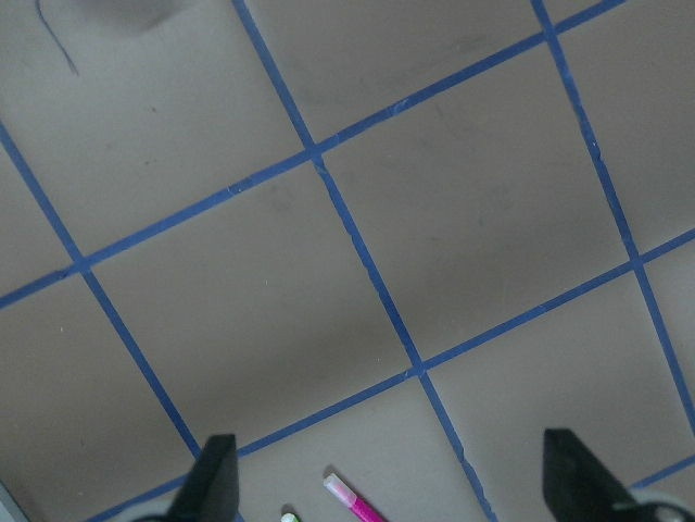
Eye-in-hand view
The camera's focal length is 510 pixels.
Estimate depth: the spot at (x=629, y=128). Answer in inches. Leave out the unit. 18.8
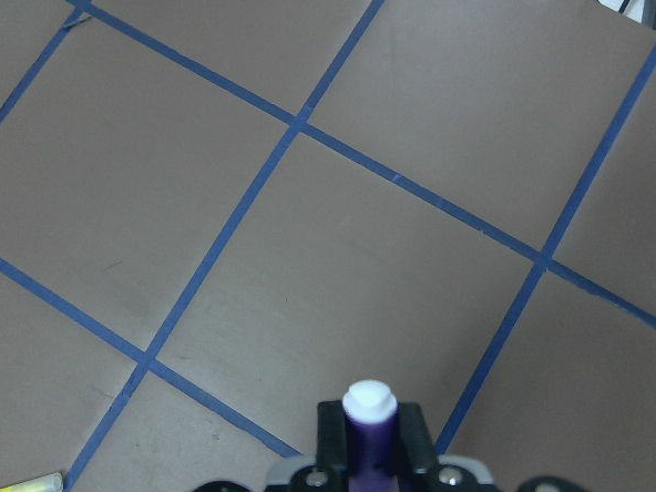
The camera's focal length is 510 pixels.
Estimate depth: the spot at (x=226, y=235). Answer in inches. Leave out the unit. 17.5
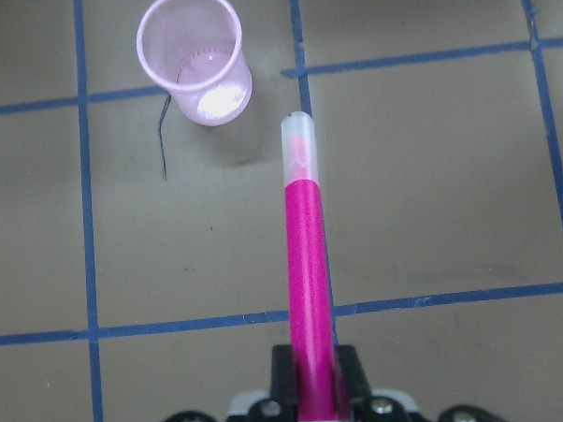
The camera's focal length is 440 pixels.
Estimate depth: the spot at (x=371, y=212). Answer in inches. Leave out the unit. 17.2
